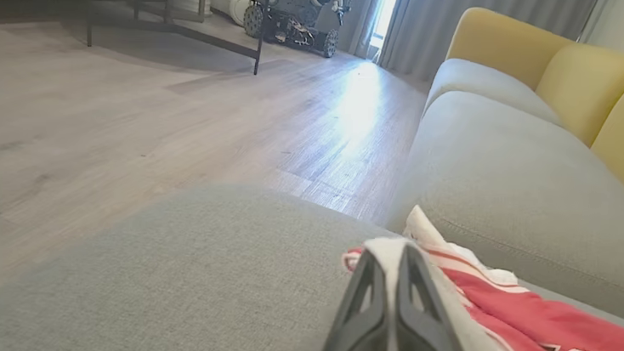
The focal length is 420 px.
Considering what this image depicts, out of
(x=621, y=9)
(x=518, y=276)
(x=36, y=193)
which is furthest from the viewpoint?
(x=621, y=9)

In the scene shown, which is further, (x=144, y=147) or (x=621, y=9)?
(x=621, y=9)

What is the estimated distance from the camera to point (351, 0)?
3556mm

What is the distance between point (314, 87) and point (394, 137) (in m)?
0.618

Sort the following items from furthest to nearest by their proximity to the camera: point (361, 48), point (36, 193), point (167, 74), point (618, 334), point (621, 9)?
point (361, 48) > point (621, 9) > point (167, 74) > point (36, 193) > point (618, 334)

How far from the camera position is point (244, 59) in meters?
2.493

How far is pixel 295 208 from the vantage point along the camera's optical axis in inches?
17.47

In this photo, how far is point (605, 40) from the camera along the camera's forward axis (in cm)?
249.8

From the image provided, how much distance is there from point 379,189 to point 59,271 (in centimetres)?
117.8

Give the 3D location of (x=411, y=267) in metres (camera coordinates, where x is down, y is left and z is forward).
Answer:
(0.021, -0.023, 0.092)

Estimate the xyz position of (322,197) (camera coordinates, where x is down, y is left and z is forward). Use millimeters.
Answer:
(67, -34, 1258)

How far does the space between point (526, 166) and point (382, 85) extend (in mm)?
2198

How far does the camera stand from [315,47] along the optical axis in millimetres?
3254

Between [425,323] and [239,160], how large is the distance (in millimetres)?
1302

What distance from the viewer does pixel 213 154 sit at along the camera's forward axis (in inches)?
52.95

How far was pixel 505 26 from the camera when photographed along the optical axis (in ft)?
8.329

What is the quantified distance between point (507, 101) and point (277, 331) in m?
1.621

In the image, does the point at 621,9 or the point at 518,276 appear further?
the point at 621,9

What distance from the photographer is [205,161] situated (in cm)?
128.9

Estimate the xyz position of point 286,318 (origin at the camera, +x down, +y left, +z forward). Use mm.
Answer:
(98, 17, 283)

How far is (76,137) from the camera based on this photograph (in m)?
1.239

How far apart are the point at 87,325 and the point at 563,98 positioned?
2.153 metres

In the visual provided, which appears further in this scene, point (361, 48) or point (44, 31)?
point (361, 48)
